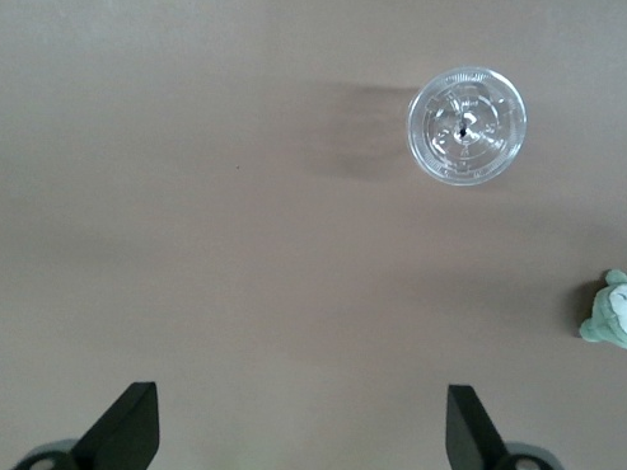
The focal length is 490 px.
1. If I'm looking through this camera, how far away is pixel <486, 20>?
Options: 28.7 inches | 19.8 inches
19.8 inches
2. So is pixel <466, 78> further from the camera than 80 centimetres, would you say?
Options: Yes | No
No
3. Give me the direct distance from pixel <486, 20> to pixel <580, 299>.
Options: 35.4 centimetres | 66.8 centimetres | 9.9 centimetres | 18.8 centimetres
35.4 centimetres
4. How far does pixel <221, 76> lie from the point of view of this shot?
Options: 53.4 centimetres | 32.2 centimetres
53.4 centimetres
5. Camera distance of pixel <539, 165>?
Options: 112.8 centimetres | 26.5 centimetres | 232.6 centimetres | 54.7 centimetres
54.7 centimetres
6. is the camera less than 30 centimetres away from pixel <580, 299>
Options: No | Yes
No
